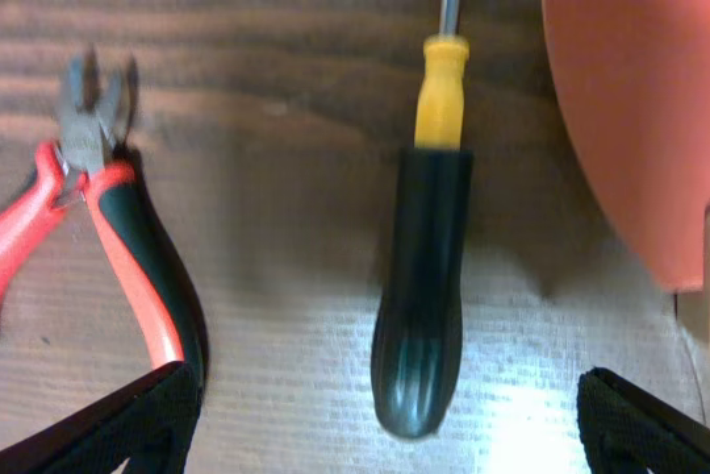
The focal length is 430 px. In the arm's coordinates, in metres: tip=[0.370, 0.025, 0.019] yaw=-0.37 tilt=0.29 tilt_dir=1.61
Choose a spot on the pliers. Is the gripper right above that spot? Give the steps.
Pliers: at (84, 169)
Where the gripper would land: (393, 357)
Offset right in the image: about -0.090 m
Offset up in the image: about 0.046 m
Image right, in the arm's axes = (cos(yaw), sin(yaw)) = (cos(-0.37), sin(-0.37)) = (0.932, -0.362)
Image up, in the arm's axes = (-sin(yaw), cos(yaw)) = (0.362, 0.932)
Move = offset right * image right + offset up * image up = -0.090 * (0.932, -0.362) + 0.046 * (0.362, 0.932) = (-0.067, 0.075) m
New position = tip + move = (0.370, 0.025) + (-0.067, 0.075) = (0.303, 0.100) m
Distance to move = sqrt((-0.067)^2 + 0.075^2) = 0.101 m
Lined up (within 0.02 m)? 0.101 >= 0.02, so no
